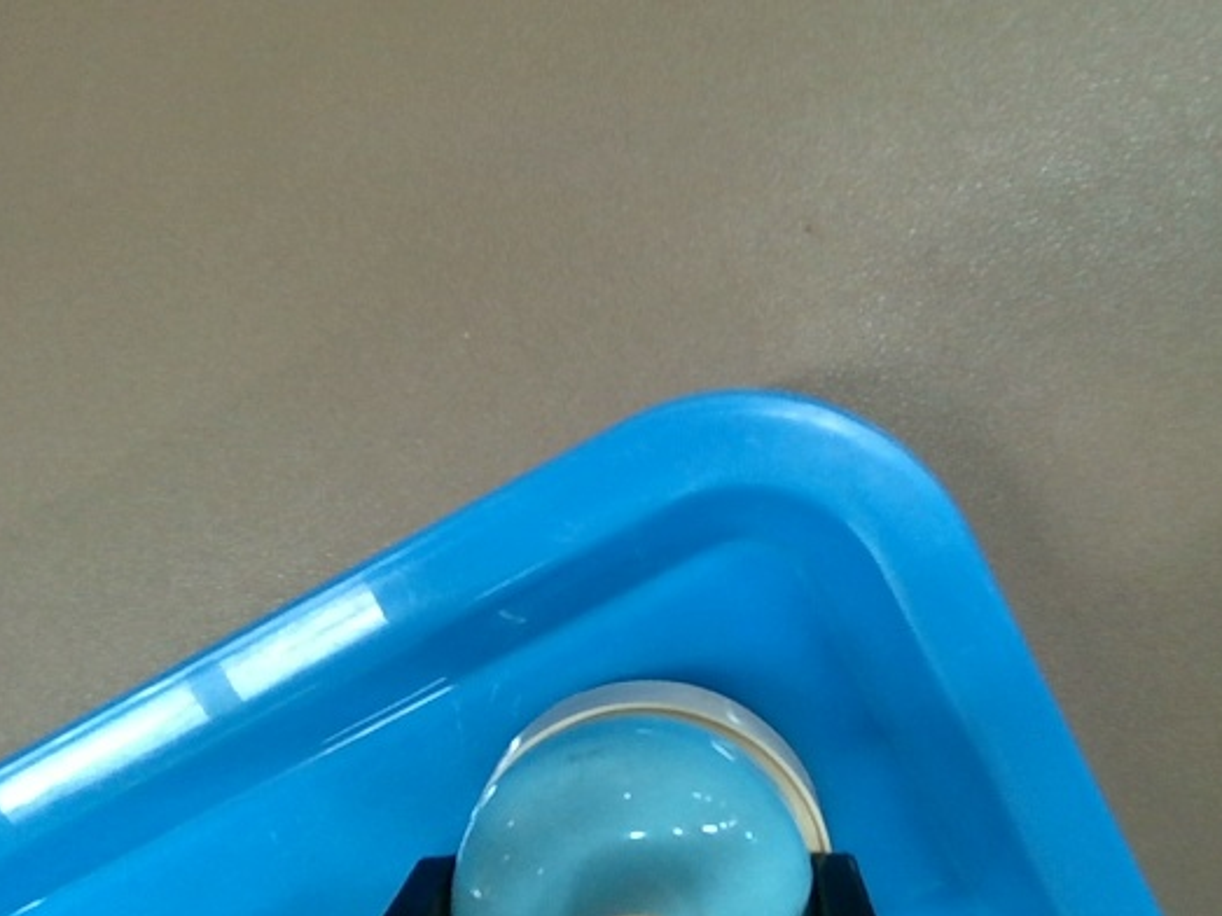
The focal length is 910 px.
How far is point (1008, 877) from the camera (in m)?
0.146
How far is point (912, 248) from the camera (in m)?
0.157
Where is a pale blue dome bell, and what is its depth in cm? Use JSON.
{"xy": [620, 842], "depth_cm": 12.9}
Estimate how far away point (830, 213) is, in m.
0.158
